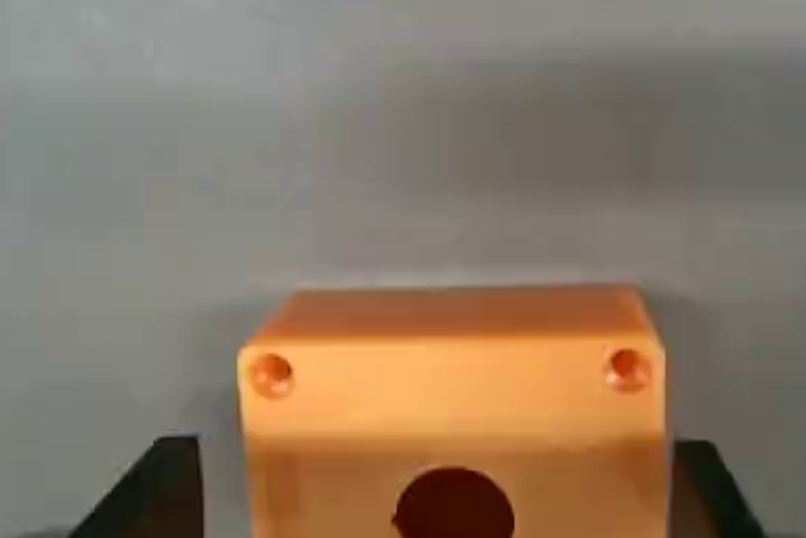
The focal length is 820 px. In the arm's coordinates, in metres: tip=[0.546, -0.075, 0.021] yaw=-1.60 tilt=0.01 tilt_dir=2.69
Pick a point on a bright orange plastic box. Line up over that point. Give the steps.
Bright orange plastic box: at (454, 482)
Going straight down, the gripper lands at: (441, 452)
Offset right in the image ≈ 0.003 m
Offset up in the image ≈ -0.005 m
Image right, in the arm's axes = (cos(yaw), sin(yaw)) = (cos(-1.60), sin(-1.60)) = (-0.029, -1.000)
Image up, in the arm's axes = (-sin(yaw), cos(yaw)) = (1.000, -0.029)
Move = offset right × image right + offset up × image up = 0.003 × (-0.029, -1.000) + (-0.005) × (1.000, -0.029) = (-0.005, -0.003) m
New position = tip + move = (0.546, -0.075) + (-0.005, -0.003) = (0.541, -0.078) m
Distance to move = √((-0.005)² + (-0.003)²) = 0.006 m
Lined up before the move (within 0.02 m)? 0.006 < 0.02, so yes
